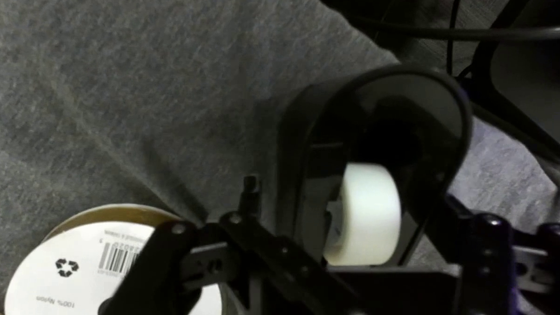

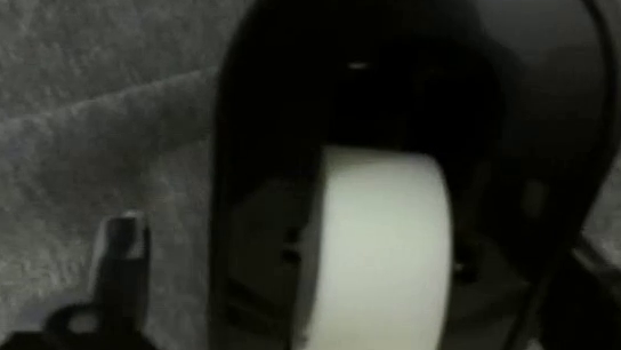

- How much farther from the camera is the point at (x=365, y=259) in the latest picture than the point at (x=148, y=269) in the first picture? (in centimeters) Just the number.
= 4.9
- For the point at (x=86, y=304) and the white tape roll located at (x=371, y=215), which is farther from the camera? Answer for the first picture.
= point at (x=86, y=304)
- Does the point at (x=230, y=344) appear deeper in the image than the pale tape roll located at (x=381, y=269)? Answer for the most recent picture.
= Yep
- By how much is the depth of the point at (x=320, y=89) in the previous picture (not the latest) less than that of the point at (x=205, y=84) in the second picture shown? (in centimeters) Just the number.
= 4.5
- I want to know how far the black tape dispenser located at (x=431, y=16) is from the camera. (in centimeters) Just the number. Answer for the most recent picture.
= 13.6
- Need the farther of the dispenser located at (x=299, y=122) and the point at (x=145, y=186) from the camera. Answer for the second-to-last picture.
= point at (x=145, y=186)
